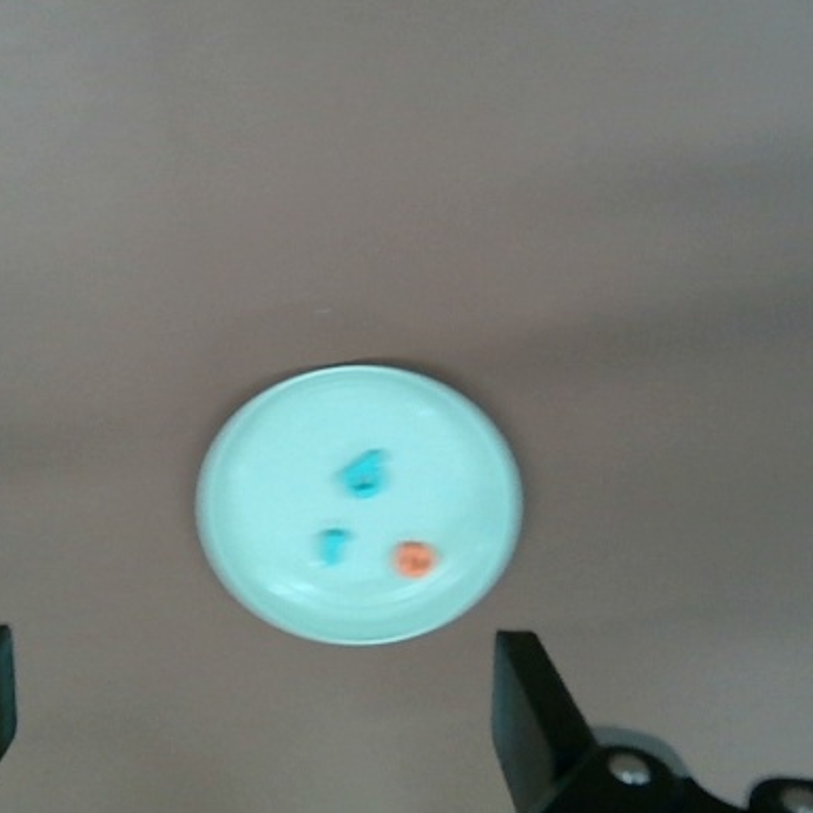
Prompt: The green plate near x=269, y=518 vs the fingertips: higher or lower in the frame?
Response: Higher.

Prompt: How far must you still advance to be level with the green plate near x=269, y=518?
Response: 37.0 centimeters.

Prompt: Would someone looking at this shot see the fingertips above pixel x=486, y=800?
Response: Yes.

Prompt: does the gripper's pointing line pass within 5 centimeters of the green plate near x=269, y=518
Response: No

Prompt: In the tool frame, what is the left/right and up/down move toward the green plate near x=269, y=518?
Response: Left: 1.6 centimeters; down: 9.4 centimeters.

